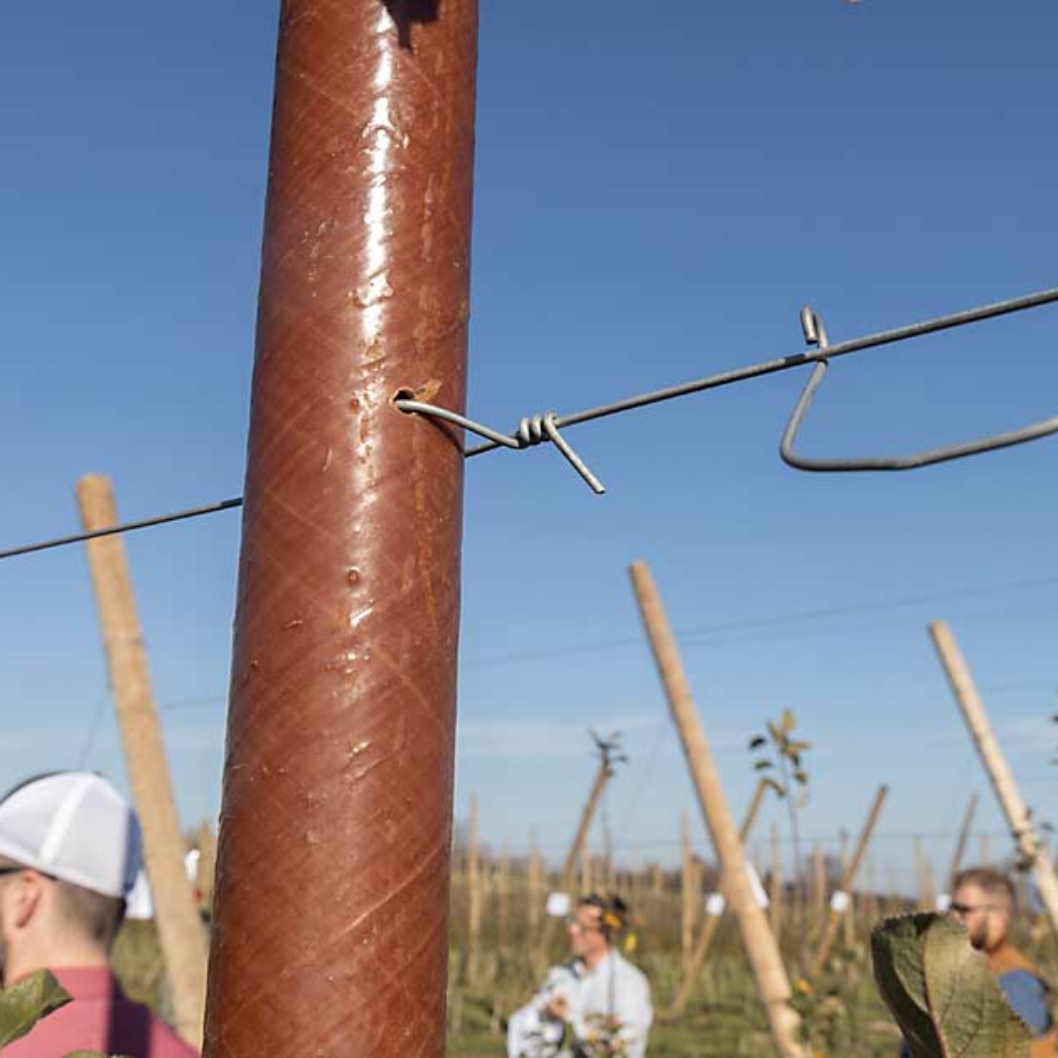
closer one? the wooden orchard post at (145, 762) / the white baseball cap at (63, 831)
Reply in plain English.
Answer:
I'd say the white baseball cap.
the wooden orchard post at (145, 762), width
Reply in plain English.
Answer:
It's about 8 centimeters across.
